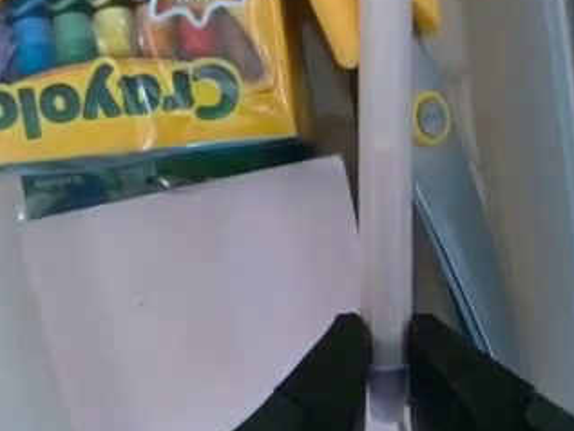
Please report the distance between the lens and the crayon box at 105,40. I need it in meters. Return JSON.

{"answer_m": 0.104}

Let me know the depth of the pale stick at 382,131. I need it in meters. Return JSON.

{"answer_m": 0.099}

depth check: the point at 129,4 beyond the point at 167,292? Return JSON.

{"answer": false}

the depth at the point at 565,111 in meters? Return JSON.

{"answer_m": 0.121}

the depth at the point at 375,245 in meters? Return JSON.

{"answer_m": 0.099}

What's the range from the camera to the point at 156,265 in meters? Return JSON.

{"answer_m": 0.127}

